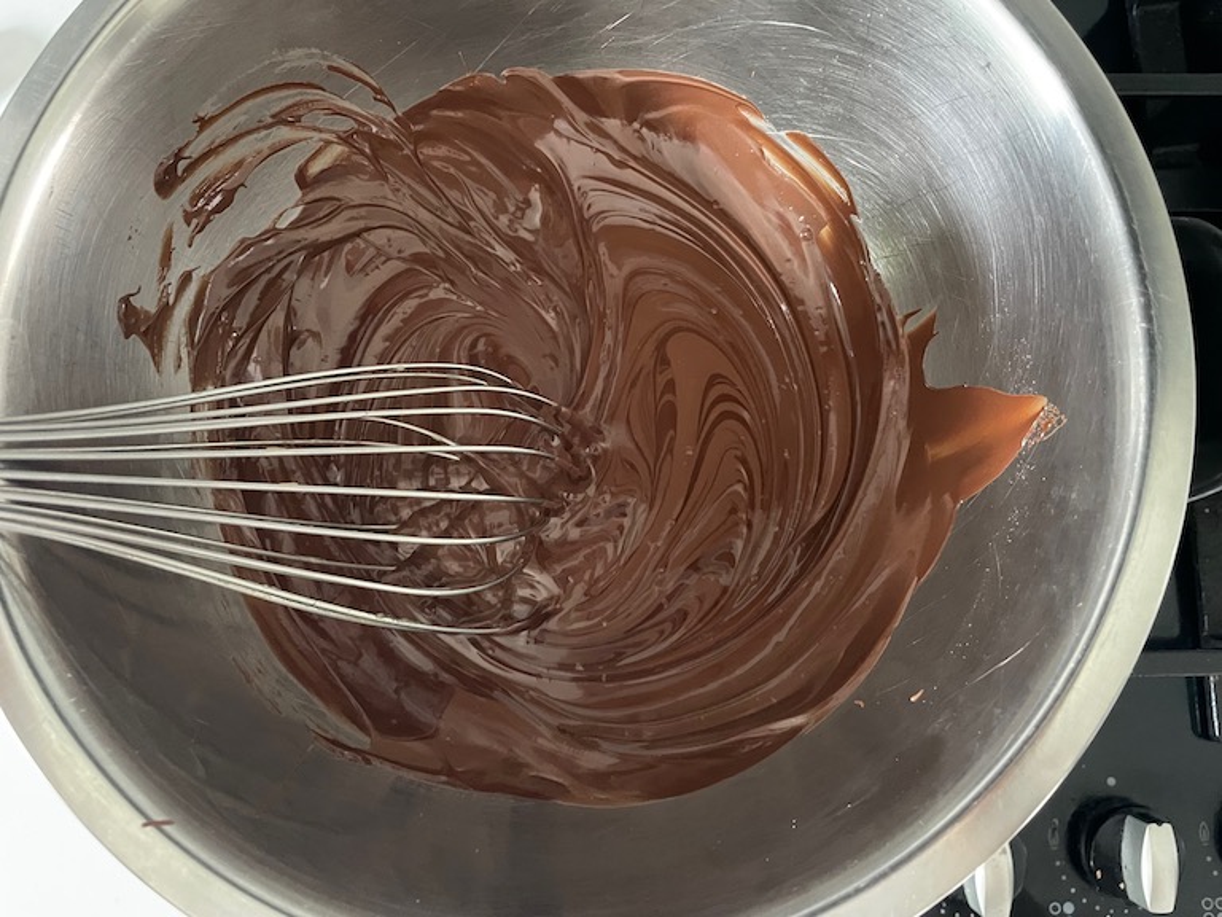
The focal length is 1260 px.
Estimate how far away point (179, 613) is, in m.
0.430
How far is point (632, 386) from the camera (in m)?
0.516
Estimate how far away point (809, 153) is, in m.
0.490
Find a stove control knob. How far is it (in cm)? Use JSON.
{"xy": [1135, 858], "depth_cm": 41.9}
